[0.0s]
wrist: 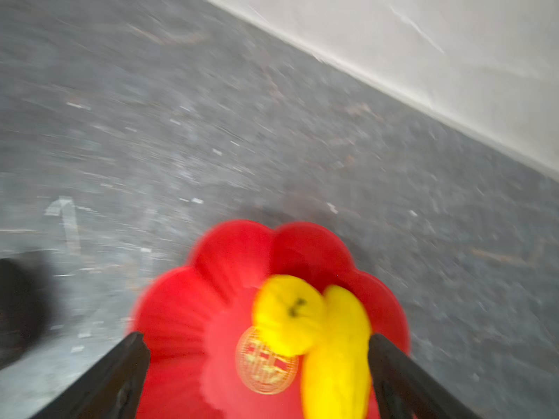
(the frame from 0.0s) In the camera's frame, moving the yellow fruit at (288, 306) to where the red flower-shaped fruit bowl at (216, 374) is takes 6.6 centimeters left, 7.4 centimeters down and 3.0 centimeters forward.
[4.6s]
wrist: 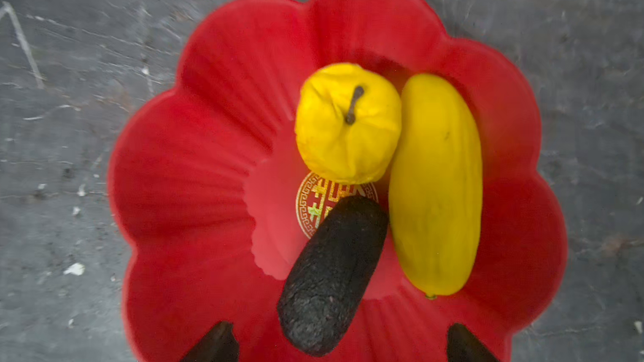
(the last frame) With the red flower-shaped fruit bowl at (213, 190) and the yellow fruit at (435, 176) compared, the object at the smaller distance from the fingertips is the yellow fruit.
